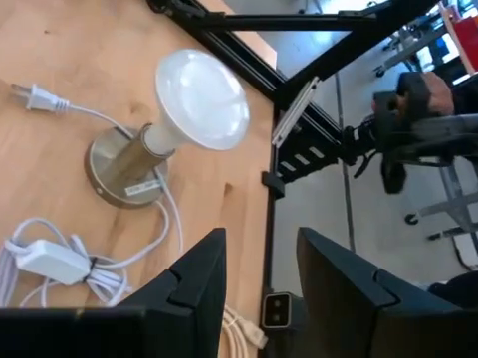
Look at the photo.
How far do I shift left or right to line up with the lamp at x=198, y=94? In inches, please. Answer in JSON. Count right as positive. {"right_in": -1.4}
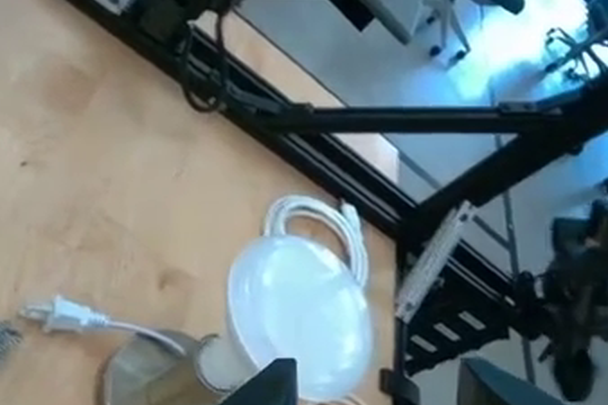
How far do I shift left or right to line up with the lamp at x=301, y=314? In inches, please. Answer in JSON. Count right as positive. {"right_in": -0.8}
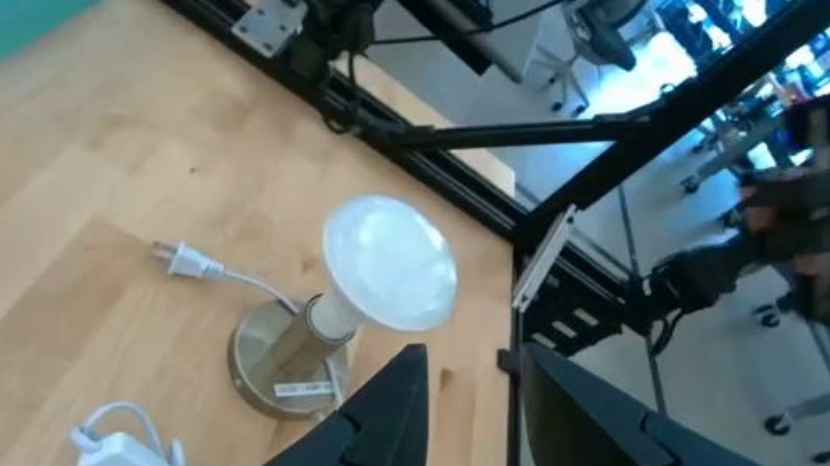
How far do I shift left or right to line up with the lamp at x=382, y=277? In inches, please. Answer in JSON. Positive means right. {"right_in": -1.4}
